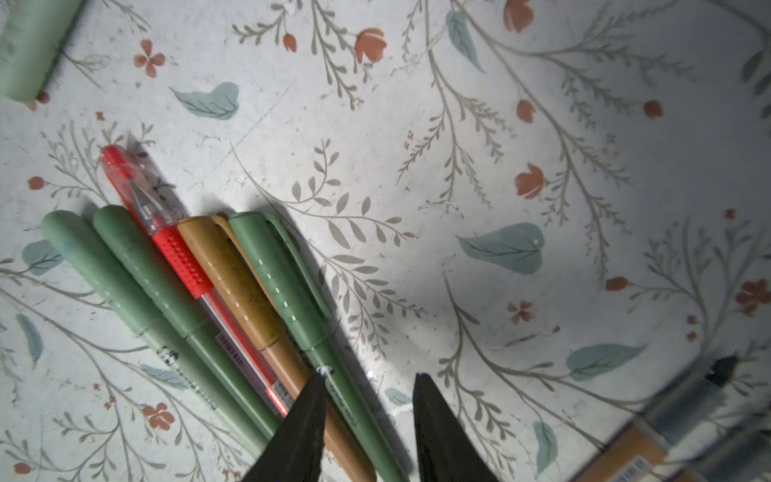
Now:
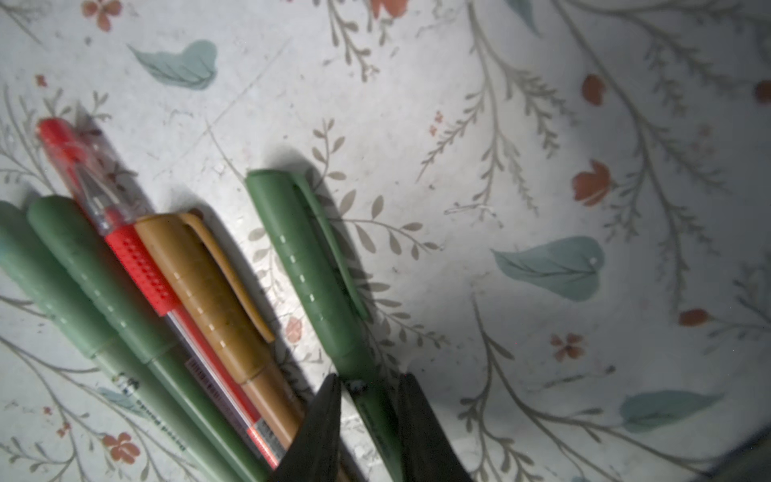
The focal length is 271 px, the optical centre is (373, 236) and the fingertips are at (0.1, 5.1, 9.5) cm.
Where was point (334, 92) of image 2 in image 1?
[330, 118]
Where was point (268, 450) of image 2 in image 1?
[283, 407]
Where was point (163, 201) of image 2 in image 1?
[196, 207]
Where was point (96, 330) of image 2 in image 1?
[144, 311]
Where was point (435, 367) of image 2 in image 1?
[417, 334]
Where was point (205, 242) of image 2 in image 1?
[231, 238]
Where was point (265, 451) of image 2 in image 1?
[281, 408]
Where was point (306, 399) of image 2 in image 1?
[313, 365]
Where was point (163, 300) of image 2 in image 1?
[198, 285]
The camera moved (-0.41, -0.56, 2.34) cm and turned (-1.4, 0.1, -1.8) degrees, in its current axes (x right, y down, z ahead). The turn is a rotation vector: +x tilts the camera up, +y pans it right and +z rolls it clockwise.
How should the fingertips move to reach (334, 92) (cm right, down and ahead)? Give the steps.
In image 1: (330, 118)
Lens distortion: small
With the camera's turn undone = (330, 118) rotated by (1.4, -0.1, 1.8) degrees = (333, 109)
Parallax in y = 109 − 92 = 17 px
Pixels from centre = 109 − 236 = -127 px
Depth = (focal length × move down − pixels from centre × move ahead) ÷ parallax = (271 × (-0.56) − (-127) × 2.34) ÷ 17 = (-151.76 − (-297.18)) ÷ 17 = 145.42 ÷ 17 = 8.6 cm
Right of the camera ≈ -1.2 cm
Down from the camera ≈ -4.2 cm
From the fingertips = (right, down, depth) − fingertips = (-1.2, -4.2, 8.6) − (0.1, 5.1, 9.5) = (-1.3, -9.3, -0.9) cm
Between the fingers? no
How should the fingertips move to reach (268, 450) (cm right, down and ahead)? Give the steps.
In image 1: (283, 407)
Lens distortion: small
With the camera's turn undone = (283, 407) rotated by (1.4, -0.1, 1.8) degrees = (279, 395)
Parallax in y = 395 − 450 = -55 px
Pixels from centre = 395 − 236 = 159 px
Depth = (focal length × move down − pixels from centre × move ahead) ÷ parallax = (271 × (-0.56) − 159 × 2.34) ÷ (-55) = (-151.76 − 372.06) ÷ (-55) = -523.82 ÷ (-55) = 9.5 cm
Right of the camera ≈ -3.7 cm
Down from the camera ≈ 7.0 cm
From the fingertips = (right, down, depth) − fingertips = (-3.7, 7.0, 9.5) − (0.1, 5.1, 9.5) = (-3.8, 1.9, 0.0) cm
Between the fingers? maybe
